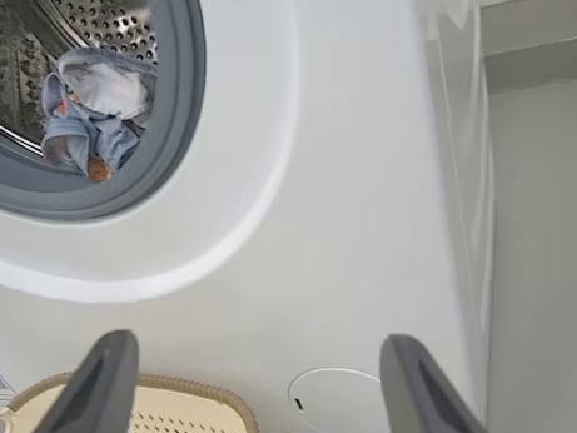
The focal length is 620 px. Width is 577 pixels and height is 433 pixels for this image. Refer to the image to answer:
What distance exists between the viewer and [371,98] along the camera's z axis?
0.337m

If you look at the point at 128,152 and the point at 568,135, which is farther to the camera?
the point at 568,135

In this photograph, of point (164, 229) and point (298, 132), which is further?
point (164, 229)

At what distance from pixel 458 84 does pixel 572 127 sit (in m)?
0.529

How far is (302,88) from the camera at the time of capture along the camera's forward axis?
344mm

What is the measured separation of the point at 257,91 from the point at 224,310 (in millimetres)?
179

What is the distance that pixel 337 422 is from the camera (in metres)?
0.512

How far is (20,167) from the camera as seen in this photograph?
50.4 centimetres

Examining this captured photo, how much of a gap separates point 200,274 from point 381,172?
16.4 cm

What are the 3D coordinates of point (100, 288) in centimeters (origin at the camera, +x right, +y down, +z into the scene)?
(-16.0, 6.2, 50.9)

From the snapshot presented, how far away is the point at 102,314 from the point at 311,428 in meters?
0.207

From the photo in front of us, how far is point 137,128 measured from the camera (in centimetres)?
48.0

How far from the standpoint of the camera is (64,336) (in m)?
0.551

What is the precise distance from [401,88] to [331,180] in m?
0.072

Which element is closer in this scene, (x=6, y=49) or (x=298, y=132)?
(x=298, y=132)

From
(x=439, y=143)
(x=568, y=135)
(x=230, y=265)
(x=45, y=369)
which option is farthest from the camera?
(x=568, y=135)

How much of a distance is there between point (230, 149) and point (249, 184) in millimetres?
27

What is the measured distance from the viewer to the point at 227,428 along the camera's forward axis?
1.600 feet

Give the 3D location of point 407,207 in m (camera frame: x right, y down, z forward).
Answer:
(0.070, -0.005, 0.371)

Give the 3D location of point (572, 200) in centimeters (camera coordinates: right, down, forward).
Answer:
(33.6, -1.7, 75.3)

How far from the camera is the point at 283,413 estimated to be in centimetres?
52.5

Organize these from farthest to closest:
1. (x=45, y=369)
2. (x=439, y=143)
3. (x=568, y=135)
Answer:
(x=568, y=135), (x=45, y=369), (x=439, y=143)

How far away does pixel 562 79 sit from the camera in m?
0.973
